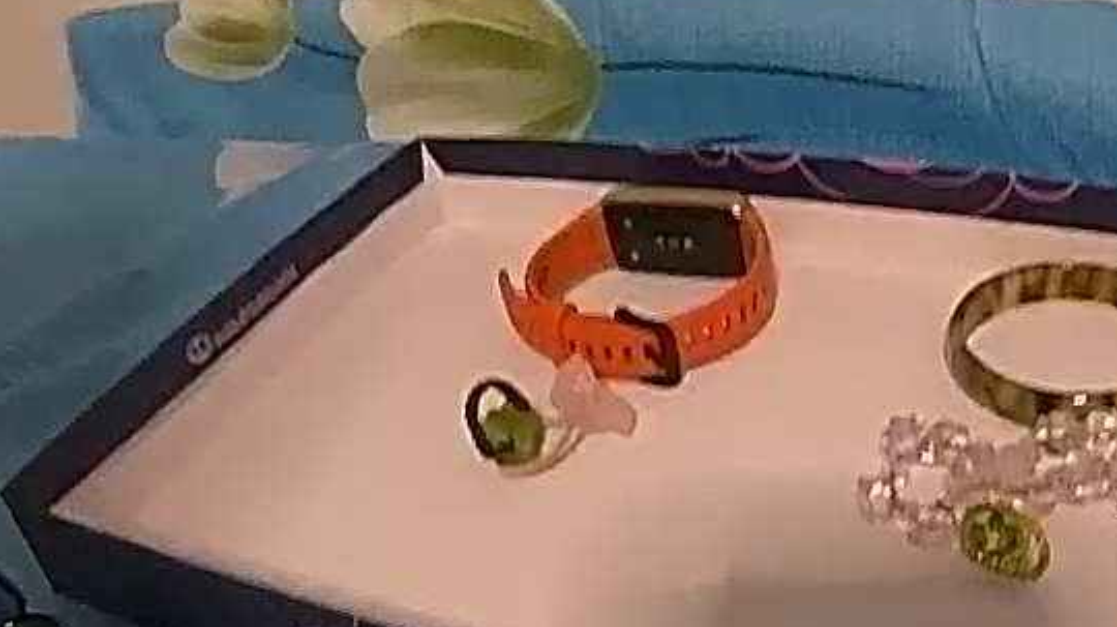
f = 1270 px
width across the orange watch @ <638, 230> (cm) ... 7.1
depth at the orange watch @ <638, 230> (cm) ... 34.9
